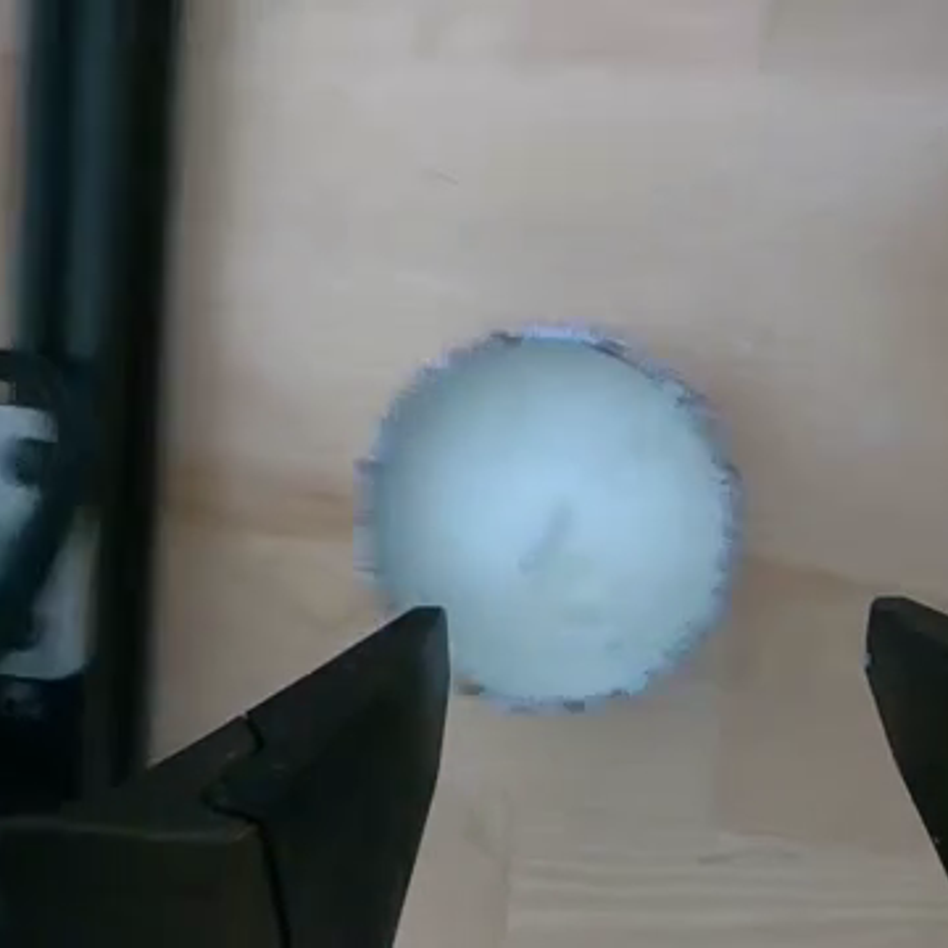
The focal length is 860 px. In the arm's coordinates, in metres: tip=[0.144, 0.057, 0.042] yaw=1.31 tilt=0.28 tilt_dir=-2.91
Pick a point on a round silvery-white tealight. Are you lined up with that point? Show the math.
Round silvery-white tealight: at (551, 514)
Where the gripper would land: (655, 596)
Offset right in the image ≈ -0.015 m
Offset up in the image ≈ 0.011 m
Image right, in the arm's axes = (cos(yaw), sin(yaw)) = (cos(1.31), sin(1.31)) = (0.258, 0.966)
Image up, in the arm's axes = (-sin(yaw), cos(yaw)) = (-0.966, 0.258)
Move = offset right × image right + offset up × image up = -0.015 × (0.258, 0.966) + 0.011 × (-0.966, 0.258) = (-0.014, -0.012) m
Goal = tip + move = (0.144, 0.057) + (-0.014, -0.012) = (0.130, 0.045) m
Distance to move = √((-0.014)² + (-0.012)²) = 0.018 m
Lined up (within 0.02 m)? 0.018 < 0.02, so yes
